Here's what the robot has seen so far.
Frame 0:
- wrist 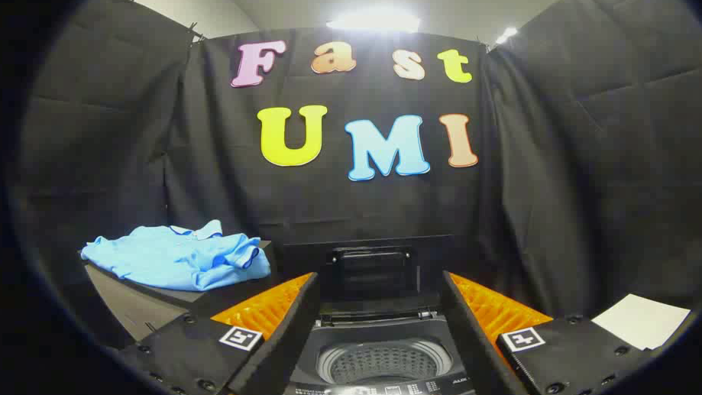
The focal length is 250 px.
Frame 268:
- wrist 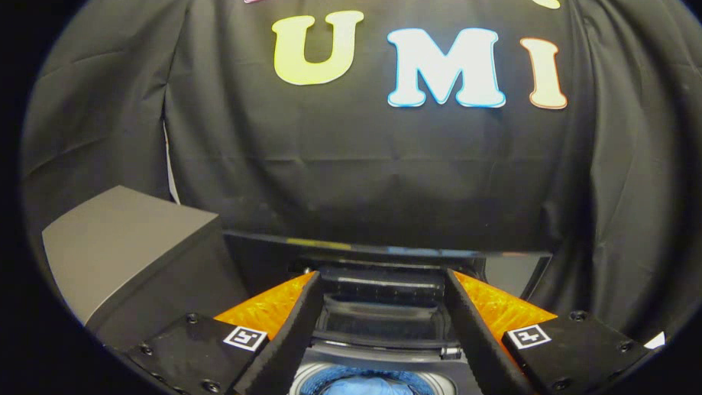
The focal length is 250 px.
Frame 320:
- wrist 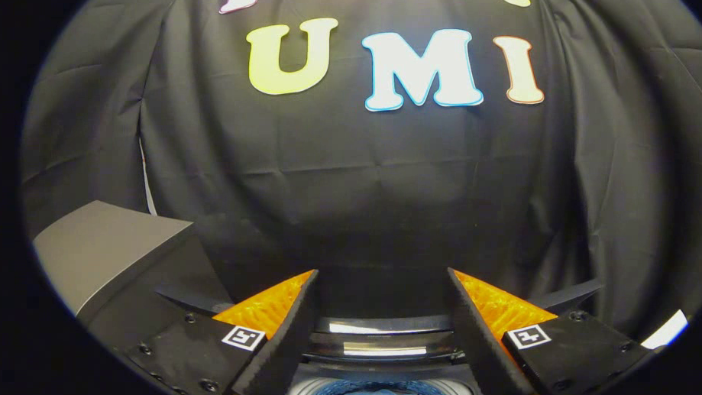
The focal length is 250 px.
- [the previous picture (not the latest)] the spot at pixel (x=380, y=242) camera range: 86.8 cm.
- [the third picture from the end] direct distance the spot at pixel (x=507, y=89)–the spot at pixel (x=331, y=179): 101.7 cm.
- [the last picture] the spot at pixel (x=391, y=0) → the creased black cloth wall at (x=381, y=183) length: 74.9 cm.
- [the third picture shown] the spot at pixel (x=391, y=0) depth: 59.3 cm.
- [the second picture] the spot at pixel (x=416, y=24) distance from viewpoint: 59.4 cm.
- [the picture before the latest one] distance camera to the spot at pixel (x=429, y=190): 76.3 cm.
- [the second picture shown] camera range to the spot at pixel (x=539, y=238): 73.4 cm.
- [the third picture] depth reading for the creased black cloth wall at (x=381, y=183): 76.5 cm.
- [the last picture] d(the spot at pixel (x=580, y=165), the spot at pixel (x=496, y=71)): 44.4 cm.
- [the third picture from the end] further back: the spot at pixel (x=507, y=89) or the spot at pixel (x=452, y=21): The spot at pixel (x=452, y=21).
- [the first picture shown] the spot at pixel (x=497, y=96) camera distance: 102.4 cm.
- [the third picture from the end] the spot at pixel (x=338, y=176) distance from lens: 108.6 cm.
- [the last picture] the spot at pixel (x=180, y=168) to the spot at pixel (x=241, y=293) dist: 61.8 cm.
